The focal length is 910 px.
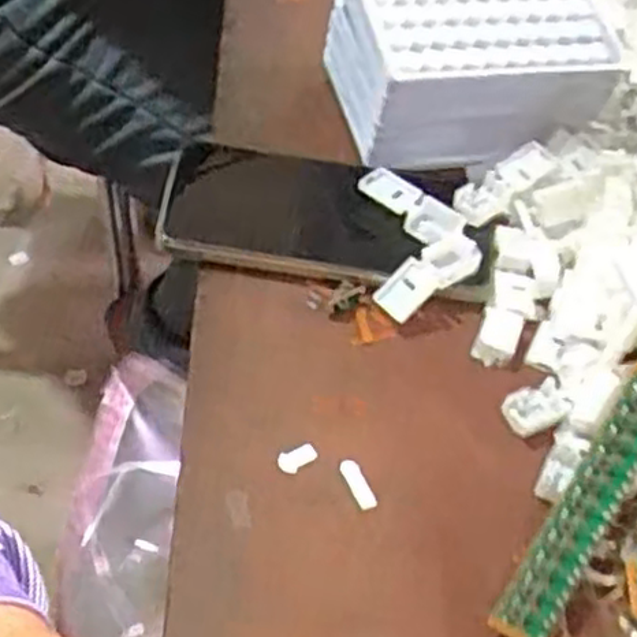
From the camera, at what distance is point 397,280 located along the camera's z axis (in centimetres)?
45.2

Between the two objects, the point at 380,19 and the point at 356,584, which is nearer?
the point at 356,584

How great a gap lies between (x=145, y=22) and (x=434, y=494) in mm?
554

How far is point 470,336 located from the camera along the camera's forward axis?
0.45 meters

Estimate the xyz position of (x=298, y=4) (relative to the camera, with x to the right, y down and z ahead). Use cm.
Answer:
(-1.5, -19.6, 62.4)

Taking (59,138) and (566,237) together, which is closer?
(566,237)

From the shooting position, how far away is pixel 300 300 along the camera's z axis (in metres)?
0.45

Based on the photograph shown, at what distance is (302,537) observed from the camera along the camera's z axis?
1.207 feet

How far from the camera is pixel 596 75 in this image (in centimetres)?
50.9

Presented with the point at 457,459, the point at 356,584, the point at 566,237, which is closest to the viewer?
the point at 356,584

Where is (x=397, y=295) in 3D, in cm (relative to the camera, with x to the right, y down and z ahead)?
(3.7, -0.8, 45.1)

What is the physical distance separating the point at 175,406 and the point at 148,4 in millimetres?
357

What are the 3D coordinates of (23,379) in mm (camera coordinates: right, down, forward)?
(-423, 90, 1274)

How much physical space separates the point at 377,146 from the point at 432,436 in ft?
0.55

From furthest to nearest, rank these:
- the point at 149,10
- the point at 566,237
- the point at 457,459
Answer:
the point at 149,10 > the point at 566,237 > the point at 457,459

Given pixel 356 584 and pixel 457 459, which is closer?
pixel 356 584

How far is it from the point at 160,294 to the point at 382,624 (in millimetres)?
783

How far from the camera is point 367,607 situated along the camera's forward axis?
1.176 feet

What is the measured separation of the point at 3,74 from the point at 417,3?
47.7cm

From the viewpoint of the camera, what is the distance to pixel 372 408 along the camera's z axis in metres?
0.41

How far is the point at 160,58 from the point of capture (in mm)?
811

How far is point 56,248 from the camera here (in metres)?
1.44

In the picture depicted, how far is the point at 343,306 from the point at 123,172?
474 mm
